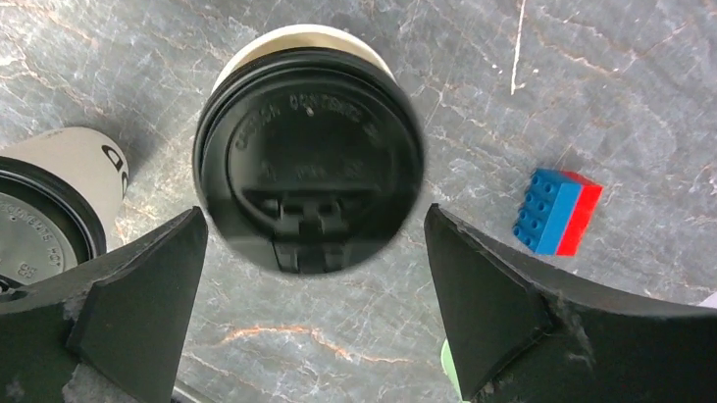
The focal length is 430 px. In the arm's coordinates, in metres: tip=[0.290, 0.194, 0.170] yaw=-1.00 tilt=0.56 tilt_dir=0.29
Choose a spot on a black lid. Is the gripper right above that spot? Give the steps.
Black lid: pixel (308, 140)
Where the gripper would land: (313, 213)
Gap right in the image ≈ -0.002 m
Gap up in the image ≈ 0.027 m
Image right, in the arm's axes = (cos(yaw), sin(yaw)) = (cos(-1.00), sin(-1.00)) = (0.540, -0.841)
Image up, in the arm's axes = (-sin(yaw), cos(yaw)) = (0.841, 0.540)
Move = gap right × image right + gap up × image up = -0.002 × (0.540, -0.841) + 0.027 × (0.841, 0.540) = (0.022, 0.016) m
New position = tip + move = (0.290, 0.194) + (0.022, 0.016) = (0.312, 0.210) m
Length of the move = √(0.022² + 0.016²) = 0.027 m
Lined up (within 0.02 m)? 0.027 ≥ 0.02, so no
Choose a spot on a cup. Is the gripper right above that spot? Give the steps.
Cup: pixel (11, 211)
Where the gripper would land: (313, 213)
Gap right in the image ≈ -0.122 m
Gap up in the image ≈ -0.010 m
Image right, in the arm's axes = (cos(yaw), sin(yaw)) = (cos(-1.00), sin(-1.00)) = (0.540, -0.841)
Image up, in the arm's axes = (-sin(yaw), cos(yaw)) = (0.841, 0.540)
Move = gap right × image right + gap up × image up = -0.122 × (0.540, -0.841) + (-0.010) × (0.841, 0.540) = (-0.074, 0.097) m
New position = tip + move = (0.290, 0.194) + (-0.074, 0.097) = (0.216, 0.291) m
Length of the move = √((-0.074)² + 0.097²) = 0.122 m
Lined up (within 0.02 m)? 0.122 ≥ 0.02, so no
